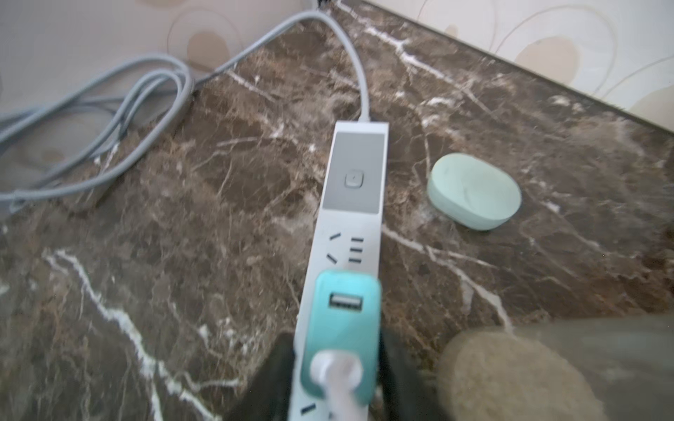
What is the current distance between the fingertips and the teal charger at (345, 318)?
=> 14 mm
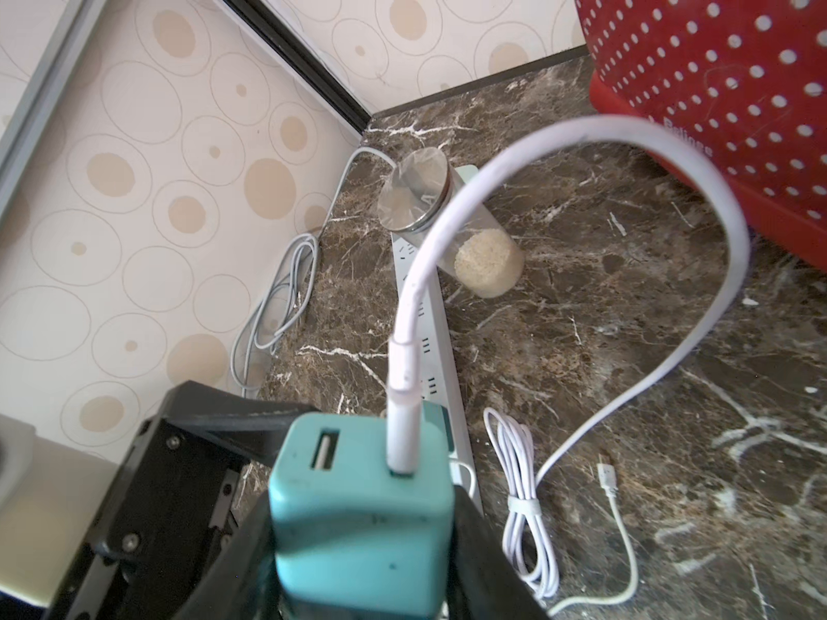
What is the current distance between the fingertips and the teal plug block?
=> 25 mm
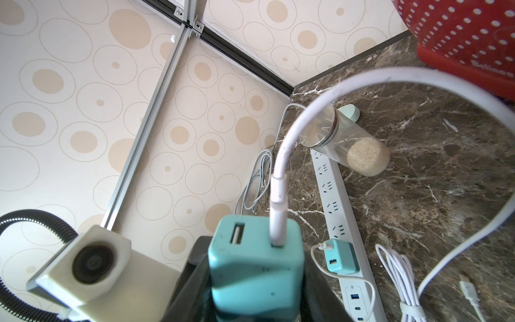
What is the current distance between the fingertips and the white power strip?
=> 281 mm
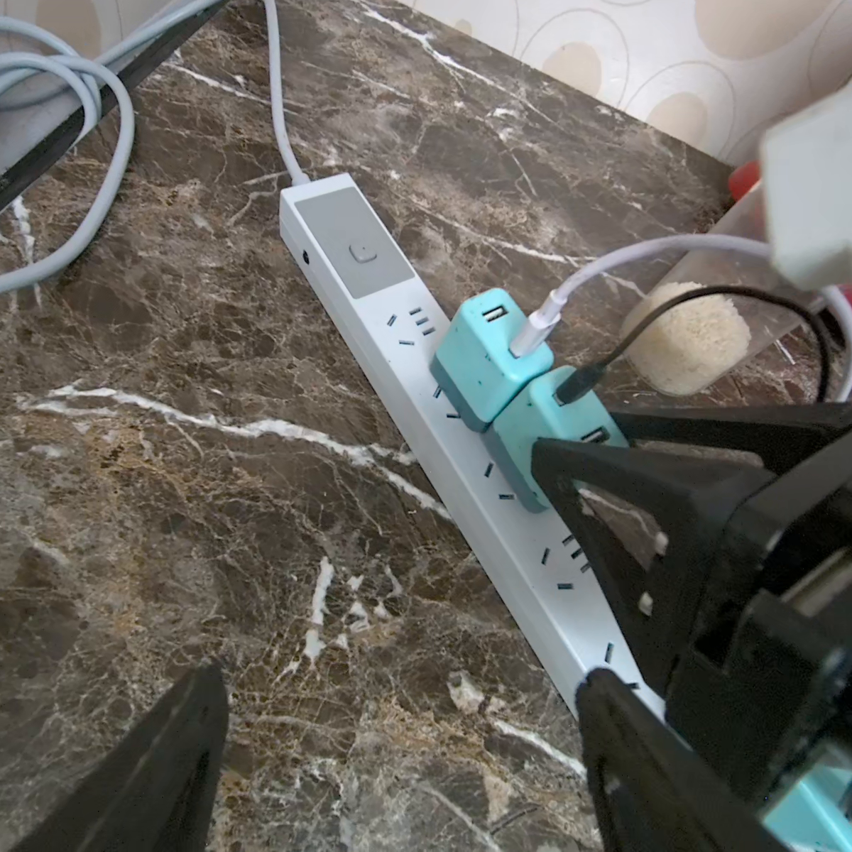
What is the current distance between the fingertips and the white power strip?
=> 172 mm
